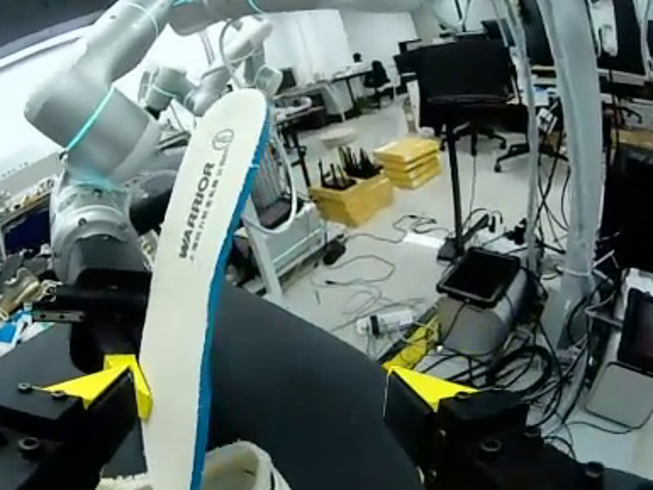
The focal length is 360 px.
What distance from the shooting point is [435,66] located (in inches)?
53.80

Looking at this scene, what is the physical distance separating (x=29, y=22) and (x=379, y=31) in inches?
228.24

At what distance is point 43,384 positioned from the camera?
35.1cm

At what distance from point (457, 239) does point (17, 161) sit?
4.71 m

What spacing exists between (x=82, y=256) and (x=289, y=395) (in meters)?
0.21

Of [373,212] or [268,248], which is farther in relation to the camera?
[373,212]

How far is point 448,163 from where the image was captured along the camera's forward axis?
2.96 metres

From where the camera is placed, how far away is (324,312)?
1639mm

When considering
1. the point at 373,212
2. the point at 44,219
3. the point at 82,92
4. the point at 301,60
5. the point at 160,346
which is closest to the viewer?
the point at 160,346

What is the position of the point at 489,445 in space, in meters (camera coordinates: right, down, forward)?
(0.040, 0.046, 0.069)

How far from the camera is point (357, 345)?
1.41m

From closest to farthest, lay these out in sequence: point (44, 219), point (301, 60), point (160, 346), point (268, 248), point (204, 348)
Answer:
1. point (204, 348)
2. point (160, 346)
3. point (268, 248)
4. point (44, 219)
5. point (301, 60)

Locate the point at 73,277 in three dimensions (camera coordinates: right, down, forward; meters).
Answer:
(-0.194, 0.026, 0.228)

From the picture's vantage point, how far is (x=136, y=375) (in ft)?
0.58

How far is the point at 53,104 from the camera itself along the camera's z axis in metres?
0.26

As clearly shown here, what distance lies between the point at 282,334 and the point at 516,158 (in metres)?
3.06

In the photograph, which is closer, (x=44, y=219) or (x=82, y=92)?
(x=82, y=92)

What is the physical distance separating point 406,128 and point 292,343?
14.763ft

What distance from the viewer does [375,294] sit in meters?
1.68

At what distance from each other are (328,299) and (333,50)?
5439mm

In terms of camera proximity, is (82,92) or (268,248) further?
(268,248)

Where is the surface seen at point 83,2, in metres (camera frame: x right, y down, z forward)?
(-2.822, -3.081, 2.908)

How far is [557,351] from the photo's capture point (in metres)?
0.91
